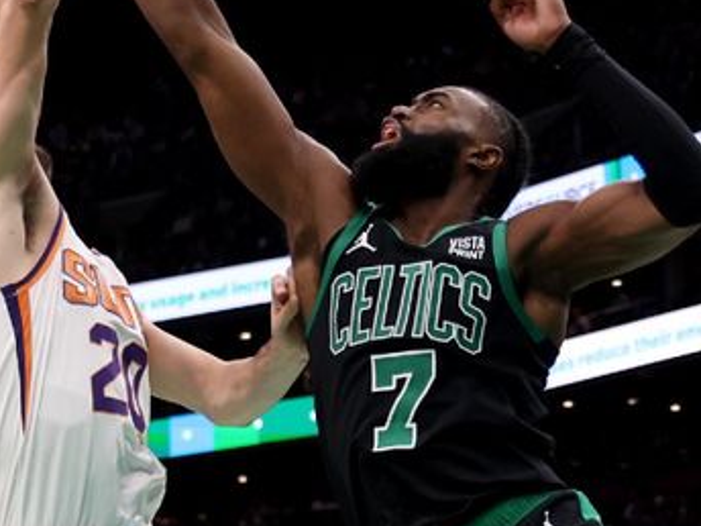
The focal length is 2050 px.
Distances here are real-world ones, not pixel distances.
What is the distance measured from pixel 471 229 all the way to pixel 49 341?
1.12m

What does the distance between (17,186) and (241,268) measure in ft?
70.1

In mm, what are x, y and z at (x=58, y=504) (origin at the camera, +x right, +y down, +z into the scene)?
(-678, 560, 4742)

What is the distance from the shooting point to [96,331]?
4.90 m

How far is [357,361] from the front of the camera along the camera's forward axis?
4.18 m

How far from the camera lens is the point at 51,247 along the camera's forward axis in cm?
491

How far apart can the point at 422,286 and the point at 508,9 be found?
1.99 ft

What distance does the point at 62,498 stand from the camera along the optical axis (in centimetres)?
474

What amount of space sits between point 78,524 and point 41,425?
0.25 meters

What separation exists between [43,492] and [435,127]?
1256 millimetres

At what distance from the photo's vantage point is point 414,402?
4.10m

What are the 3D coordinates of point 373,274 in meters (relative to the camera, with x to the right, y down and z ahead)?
(0.05, 0.02, 4.24)

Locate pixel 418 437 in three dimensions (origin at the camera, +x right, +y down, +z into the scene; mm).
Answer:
(134, 344, 4073)

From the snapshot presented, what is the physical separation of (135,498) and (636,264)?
140 cm

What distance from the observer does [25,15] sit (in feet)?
16.1

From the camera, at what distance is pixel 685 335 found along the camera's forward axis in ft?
76.2

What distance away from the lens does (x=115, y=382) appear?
489 cm

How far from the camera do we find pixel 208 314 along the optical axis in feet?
87.3
